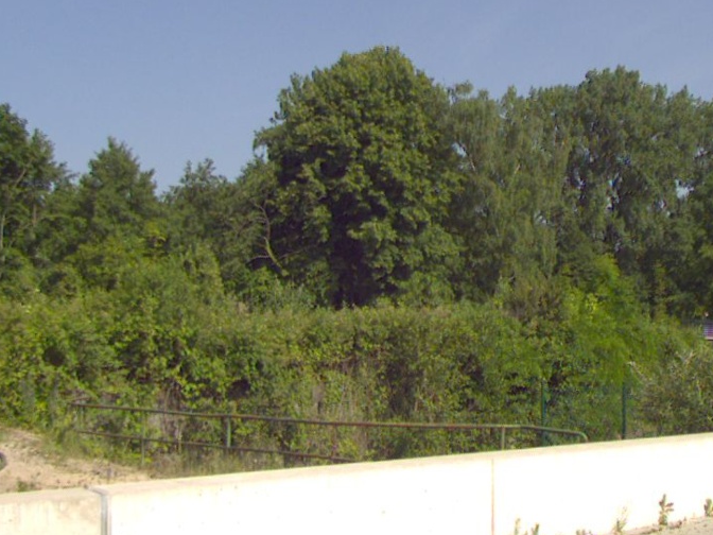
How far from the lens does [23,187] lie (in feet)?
183

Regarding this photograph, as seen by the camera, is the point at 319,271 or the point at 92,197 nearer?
the point at 92,197

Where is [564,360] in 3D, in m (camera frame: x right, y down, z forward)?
(6.19, 2.65, 31.22)

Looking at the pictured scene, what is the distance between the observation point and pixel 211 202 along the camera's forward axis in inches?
2425

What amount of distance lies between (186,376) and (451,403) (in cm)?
663

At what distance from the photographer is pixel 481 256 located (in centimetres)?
6216

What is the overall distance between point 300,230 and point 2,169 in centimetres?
1818

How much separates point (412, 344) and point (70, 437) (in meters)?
10.5

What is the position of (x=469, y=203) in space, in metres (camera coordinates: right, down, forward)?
(6.67, -3.61, 62.74)

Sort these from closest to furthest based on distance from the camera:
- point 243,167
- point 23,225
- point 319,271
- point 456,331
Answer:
point 456,331 < point 23,225 < point 319,271 < point 243,167

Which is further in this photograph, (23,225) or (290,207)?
(290,207)

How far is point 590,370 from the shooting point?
3189 centimetres

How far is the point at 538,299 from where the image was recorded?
32268 millimetres

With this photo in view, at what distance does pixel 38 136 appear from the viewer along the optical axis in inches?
2304

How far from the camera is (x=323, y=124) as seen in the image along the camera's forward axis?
60236 mm

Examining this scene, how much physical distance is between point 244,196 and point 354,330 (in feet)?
121

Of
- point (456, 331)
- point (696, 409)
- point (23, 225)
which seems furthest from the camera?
point (23, 225)

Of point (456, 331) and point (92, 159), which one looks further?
point (92, 159)

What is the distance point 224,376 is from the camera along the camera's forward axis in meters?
20.6

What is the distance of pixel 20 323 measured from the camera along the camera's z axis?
18907 millimetres

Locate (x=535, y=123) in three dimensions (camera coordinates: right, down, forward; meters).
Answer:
(11.07, -8.59, 66.07)

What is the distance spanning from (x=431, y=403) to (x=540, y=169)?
41472 mm

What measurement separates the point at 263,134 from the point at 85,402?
53.5 m
